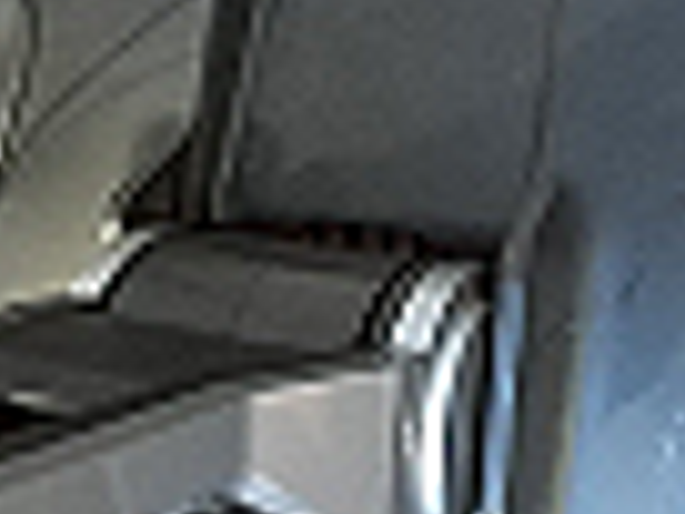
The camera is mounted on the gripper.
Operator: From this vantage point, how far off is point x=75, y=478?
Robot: about 211 mm
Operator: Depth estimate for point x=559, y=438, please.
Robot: about 385 mm
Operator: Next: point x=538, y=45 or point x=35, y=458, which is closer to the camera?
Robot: point x=35, y=458
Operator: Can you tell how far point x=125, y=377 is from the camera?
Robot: about 296 mm
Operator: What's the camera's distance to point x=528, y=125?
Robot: about 432 mm
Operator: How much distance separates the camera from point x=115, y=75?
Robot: about 512 mm
